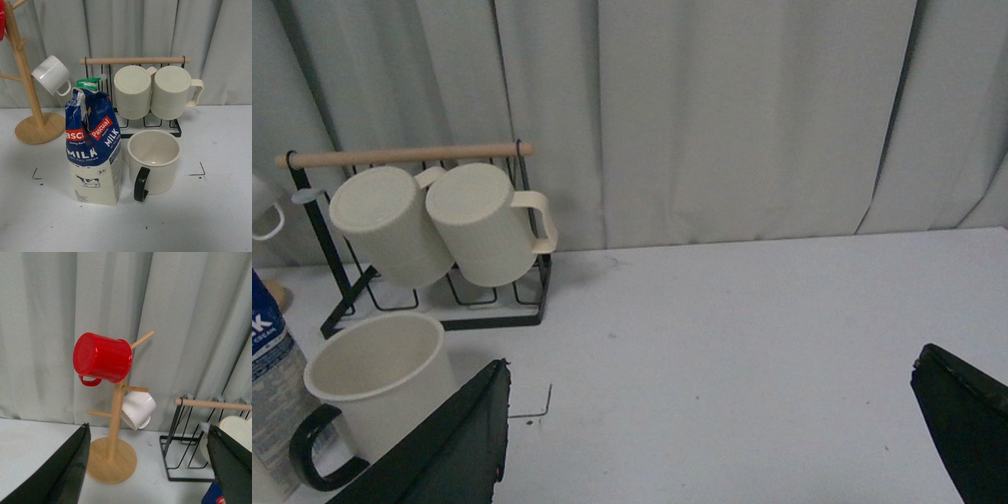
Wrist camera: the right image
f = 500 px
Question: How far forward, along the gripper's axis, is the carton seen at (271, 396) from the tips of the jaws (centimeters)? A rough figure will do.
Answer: 16 cm.

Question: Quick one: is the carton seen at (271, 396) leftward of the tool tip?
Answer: Yes.

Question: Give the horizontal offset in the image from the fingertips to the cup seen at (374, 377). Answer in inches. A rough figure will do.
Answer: 9 in left.

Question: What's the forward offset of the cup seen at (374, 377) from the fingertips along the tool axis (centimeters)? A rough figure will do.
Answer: 22 cm.

